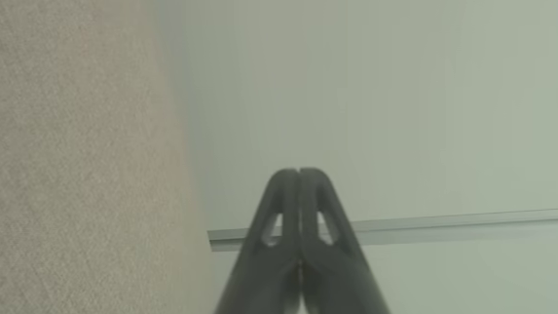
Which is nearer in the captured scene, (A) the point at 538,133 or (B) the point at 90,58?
(B) the point at 90,58

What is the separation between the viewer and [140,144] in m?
0.375

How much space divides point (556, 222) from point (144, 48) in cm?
95.5

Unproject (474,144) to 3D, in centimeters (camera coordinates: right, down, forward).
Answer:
(38.2, -2.4, 90.3)

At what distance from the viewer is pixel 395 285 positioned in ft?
3.624

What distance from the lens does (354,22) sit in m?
0.795

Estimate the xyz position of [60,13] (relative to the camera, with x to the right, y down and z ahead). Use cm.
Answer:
(-12.2, -8.1, 27.1)

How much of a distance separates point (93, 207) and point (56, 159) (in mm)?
46

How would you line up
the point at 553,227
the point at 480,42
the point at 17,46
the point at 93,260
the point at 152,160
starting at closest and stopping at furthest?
the point at 17,46
the point at 93,260
the point at 152,160
the point at 480,42
the point at 553,227

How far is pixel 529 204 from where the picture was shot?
96.9 centimetres

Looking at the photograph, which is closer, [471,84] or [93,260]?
[93,260]

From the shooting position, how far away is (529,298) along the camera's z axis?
109.8cm

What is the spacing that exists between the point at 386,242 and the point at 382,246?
0.013 m

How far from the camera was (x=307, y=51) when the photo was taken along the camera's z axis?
0.827 meters

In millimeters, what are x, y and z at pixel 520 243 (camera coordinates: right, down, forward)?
(540, 193, 1031)

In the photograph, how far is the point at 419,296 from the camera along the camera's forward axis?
1.127 m

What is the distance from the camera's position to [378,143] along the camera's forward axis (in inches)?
36.00

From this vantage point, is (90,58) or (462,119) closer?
(90,58)

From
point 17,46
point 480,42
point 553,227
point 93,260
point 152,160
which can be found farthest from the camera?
point 553,227

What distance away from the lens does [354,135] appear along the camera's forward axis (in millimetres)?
908

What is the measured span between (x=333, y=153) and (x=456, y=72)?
0.273m

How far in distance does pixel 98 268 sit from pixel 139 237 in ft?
0.205

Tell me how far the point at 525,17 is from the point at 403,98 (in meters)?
0.243
